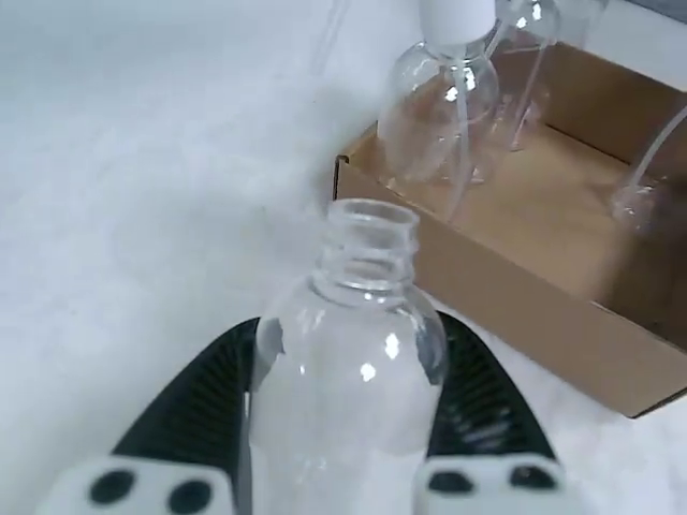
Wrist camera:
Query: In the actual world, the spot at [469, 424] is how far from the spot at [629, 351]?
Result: About 0.114 m
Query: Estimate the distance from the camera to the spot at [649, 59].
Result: About 0.360 m
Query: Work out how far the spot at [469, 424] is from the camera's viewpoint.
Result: About 0.089 m
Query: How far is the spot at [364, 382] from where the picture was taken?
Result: About 0.106 m
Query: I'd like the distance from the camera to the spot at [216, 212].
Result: About 0.255 m
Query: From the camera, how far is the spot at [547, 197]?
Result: About 0.266 m
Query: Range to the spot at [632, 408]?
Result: About 0.193 m
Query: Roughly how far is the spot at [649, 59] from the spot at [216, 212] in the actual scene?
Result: About 0.334 m
